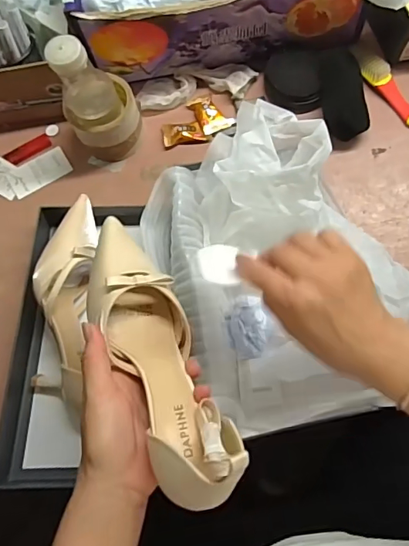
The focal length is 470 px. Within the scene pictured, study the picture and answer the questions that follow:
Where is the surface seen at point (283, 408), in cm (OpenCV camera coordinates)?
(8.5, 13.9, 52.4)

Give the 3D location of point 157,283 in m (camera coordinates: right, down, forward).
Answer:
(-0.040, 0.007, 0.425)

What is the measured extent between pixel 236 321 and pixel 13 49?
16.62 inches

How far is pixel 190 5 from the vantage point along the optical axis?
0.53 meters

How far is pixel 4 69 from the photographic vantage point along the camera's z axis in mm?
596

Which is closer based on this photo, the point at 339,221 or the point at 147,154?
the point at 339,221

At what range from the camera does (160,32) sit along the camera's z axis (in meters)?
0.57

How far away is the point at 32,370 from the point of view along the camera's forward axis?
1.915 feet

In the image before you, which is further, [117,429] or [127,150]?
[127,150]

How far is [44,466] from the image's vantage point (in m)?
0.57

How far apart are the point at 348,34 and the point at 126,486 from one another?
24.34 inches

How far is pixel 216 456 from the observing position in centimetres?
34.6

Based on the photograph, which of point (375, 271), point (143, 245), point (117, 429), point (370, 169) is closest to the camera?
point (117, 429)

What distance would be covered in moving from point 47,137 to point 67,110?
10.4 centimetres

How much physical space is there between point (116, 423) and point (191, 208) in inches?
9.63

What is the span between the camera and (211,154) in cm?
51.2

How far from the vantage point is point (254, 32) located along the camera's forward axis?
60.1 centimetres

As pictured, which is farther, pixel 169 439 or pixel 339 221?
pixel 339 221

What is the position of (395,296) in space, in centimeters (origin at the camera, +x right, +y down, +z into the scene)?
(17.8, 2.0, 43.5)

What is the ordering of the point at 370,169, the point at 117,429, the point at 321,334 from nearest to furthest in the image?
the point at 321,334 → the point at 117,429 → the point at 370,169

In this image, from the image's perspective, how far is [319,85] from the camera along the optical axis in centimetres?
61.7

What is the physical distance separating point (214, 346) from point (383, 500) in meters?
0.28

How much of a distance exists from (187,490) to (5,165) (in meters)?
0.50
